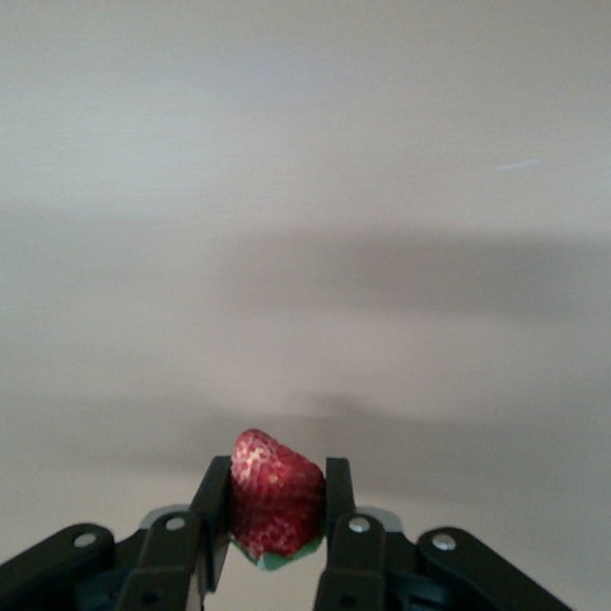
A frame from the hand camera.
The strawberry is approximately 0.026 metres in width.
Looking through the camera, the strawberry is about 0.137 metres away.
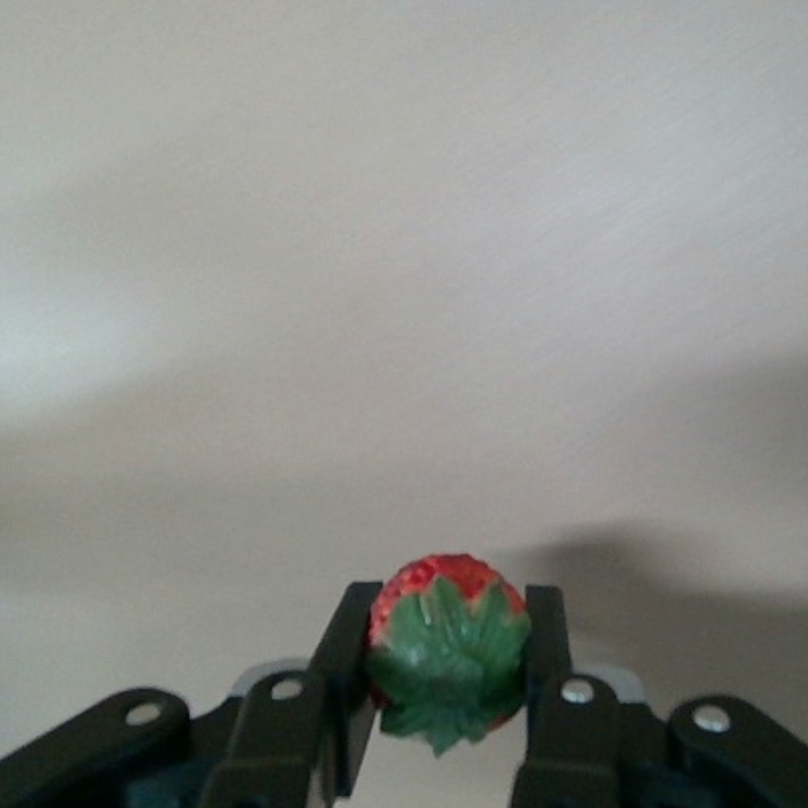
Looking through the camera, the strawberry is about 0.132 metres away.
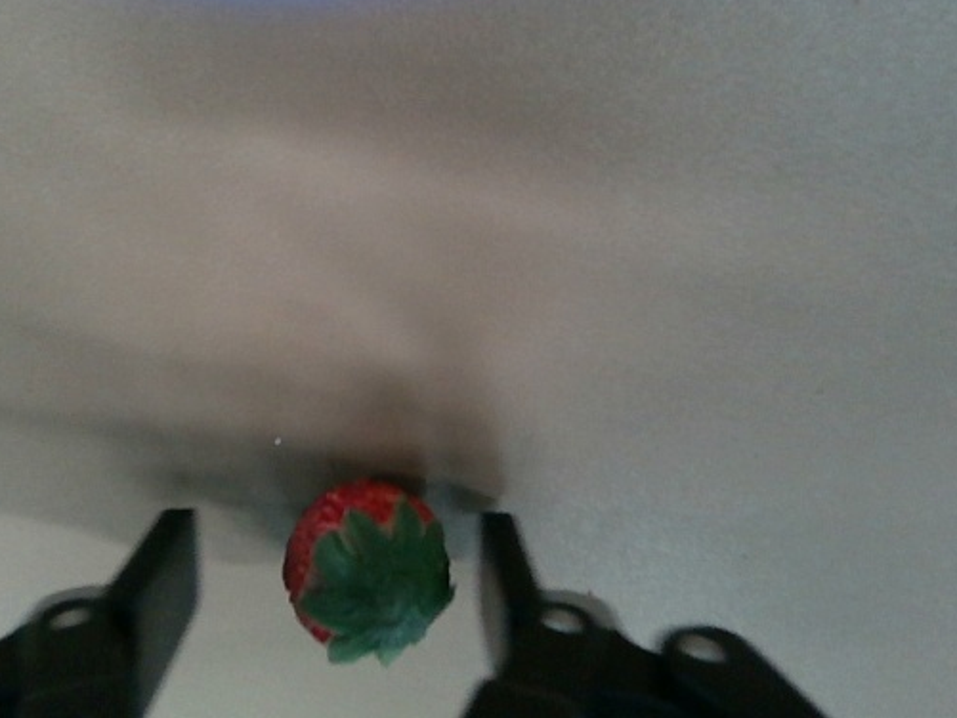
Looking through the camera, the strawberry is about 0.132 metres away.
